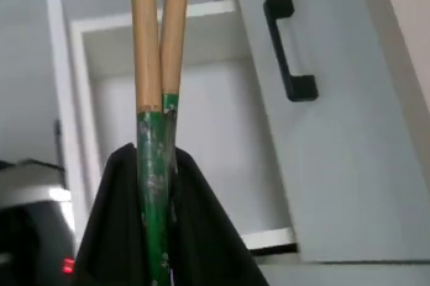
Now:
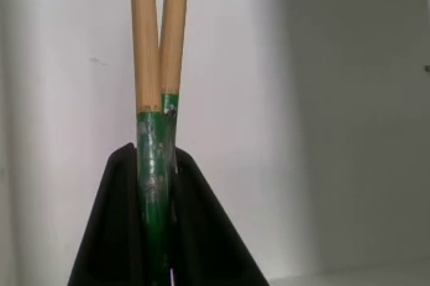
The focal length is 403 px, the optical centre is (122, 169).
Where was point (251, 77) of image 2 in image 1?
[232, 120]
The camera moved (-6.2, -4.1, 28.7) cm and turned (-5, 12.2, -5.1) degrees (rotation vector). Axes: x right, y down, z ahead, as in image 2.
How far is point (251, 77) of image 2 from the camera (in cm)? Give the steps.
Same point in image 1: (232, 120)
Lens distortion: small
With the camera's turn undone = (232, 120) rotated by (5, -12.2, 5.1) degrees = (150, 92)
Shift in x = 150 − 251 = -101 px
Pixels from centre = 150 − 122 = 28 px
Depth = (focal length × move right − pixels from centre × move ahead) / shift = (403 × (-6.2) − 28 × 28.7) / (-101) = (-2498.6 − 803.6) / (-101) = -3302.2 / (-101) = 32.7 cm
